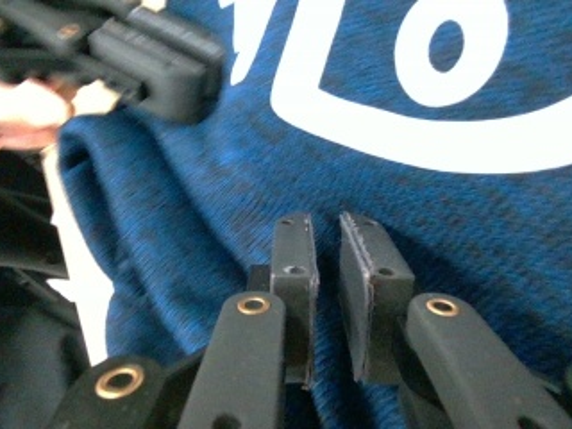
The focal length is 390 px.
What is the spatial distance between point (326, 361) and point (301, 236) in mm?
37

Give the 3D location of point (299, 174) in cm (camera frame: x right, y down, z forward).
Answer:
(0.5, -1.5, 14.1)

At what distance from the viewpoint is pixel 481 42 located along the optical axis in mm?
102

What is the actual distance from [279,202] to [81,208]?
0.119 metres

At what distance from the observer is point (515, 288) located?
8.3cm

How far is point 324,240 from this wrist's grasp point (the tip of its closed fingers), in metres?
0.012

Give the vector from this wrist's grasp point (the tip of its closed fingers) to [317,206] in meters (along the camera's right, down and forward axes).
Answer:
(0.002, -0.011, 0.018)

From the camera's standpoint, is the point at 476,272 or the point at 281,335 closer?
the point at 281,335

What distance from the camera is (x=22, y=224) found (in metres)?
0.464

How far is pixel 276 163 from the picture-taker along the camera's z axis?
0.500ft

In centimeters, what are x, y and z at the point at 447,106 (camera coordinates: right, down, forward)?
(4.1, -2.7, 9.7)

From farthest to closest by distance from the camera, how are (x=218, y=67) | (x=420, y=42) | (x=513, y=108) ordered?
(x=218, y=67), (x=420, y=42), (x=513, y=108)

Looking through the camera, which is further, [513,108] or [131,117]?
[131,117]

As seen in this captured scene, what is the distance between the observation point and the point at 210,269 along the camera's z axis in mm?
159

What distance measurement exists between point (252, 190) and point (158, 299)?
0.195 ft

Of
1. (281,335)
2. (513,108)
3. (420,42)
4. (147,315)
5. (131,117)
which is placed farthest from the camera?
(131,117)

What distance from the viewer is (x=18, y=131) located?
0.647ft

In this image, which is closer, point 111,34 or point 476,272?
point 476,272

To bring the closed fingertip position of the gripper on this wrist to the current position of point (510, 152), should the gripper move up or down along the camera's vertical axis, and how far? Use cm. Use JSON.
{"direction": "up", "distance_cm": 2.2}

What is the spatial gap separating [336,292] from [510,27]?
79 mm

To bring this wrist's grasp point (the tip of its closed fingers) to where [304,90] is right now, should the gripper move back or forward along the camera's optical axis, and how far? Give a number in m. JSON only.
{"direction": "forward", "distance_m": 0.041}

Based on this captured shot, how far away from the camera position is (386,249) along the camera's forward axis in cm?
8.6

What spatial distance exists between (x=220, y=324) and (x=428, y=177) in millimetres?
62

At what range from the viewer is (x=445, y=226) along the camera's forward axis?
0.306ft

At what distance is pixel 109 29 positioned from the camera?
133mm

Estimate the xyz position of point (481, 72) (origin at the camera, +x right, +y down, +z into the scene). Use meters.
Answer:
(0.050, -0.036, 0.098)

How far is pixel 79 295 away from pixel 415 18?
0.223 metres
